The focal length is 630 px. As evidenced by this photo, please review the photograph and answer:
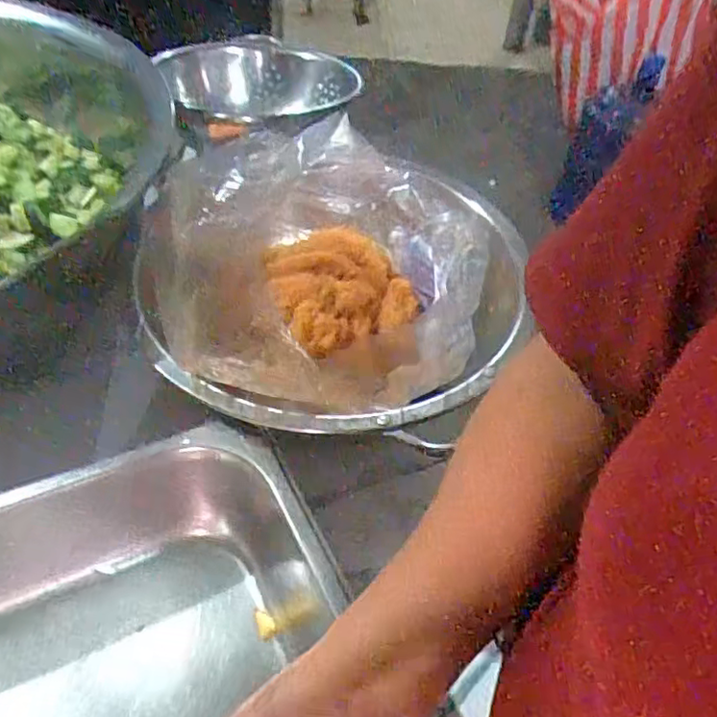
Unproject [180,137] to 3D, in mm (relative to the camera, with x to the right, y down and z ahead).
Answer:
(-223, -276, 794)

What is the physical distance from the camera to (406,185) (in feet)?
1.83

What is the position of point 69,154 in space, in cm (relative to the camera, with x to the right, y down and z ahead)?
(-31.8, -22.5, 69.9)

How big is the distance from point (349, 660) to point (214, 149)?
0.65 meters

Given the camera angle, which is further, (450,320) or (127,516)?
(450,320)

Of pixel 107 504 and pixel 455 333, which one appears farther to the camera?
pixel 455 333

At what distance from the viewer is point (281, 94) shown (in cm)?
92.6

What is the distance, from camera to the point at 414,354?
551 millimetres

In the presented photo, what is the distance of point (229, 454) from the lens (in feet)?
1.48

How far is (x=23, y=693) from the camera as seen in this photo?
41.6 centimetres

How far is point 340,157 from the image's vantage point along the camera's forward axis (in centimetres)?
55.9

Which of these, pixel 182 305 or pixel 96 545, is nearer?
pixel 96 545

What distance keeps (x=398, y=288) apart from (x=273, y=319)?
0.12m

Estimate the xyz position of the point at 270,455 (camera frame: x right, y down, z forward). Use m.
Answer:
(-0.063, 0.069, 0.452)

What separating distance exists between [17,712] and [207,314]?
1.021ft

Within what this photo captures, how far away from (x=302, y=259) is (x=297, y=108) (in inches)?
17.59

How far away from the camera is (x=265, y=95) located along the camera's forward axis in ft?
3.05

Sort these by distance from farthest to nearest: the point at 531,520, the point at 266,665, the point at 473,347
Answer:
the point at 473,347, the point at 266,665, the point at 531,520

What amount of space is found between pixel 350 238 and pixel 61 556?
37.4 cm

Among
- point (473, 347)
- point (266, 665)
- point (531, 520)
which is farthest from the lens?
point (473, 347)

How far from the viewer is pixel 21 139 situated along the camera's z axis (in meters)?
0.67

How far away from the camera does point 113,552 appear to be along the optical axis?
46.3cm

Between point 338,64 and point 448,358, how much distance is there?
49.3 cm
